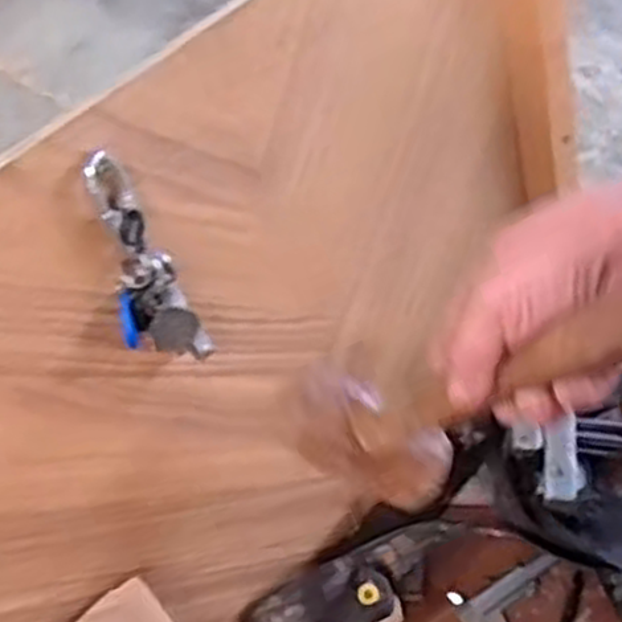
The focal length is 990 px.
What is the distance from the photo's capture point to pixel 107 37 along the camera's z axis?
2774 millimetres

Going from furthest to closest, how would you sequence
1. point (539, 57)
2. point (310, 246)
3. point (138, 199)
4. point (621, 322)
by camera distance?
1. point (539, 57)
2. point (310, 246)
3. point (138, 199)
4. point (621, 322)

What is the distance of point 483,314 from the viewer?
16.99 inches

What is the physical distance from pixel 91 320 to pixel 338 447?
6.17 inches

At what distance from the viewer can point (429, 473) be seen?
1.999 feet

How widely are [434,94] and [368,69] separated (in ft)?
0.24

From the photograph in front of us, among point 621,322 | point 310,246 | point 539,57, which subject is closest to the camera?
point 621,322

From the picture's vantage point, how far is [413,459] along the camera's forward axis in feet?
1.98

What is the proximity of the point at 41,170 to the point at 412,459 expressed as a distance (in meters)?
0.26

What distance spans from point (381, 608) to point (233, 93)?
1.321 feet

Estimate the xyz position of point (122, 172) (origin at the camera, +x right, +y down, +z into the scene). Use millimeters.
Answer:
(-94, -68, 534)

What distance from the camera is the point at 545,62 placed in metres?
0.74

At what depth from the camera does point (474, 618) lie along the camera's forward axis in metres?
0.78

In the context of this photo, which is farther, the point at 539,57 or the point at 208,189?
the point at 539,57

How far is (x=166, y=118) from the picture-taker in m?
0.55

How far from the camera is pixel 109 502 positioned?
2.031 ft

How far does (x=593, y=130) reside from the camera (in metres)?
2.35

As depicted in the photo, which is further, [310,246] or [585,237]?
[310,246]

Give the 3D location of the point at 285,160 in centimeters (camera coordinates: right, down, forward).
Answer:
(-1.4, -8.8, 61.8)

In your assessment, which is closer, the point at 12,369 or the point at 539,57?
the point at 12,369

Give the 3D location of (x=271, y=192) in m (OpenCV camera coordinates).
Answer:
(-0.022, -0.069, 0.621)

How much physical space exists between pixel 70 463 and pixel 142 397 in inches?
2.25

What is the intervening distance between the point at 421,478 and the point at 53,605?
24.3 cm
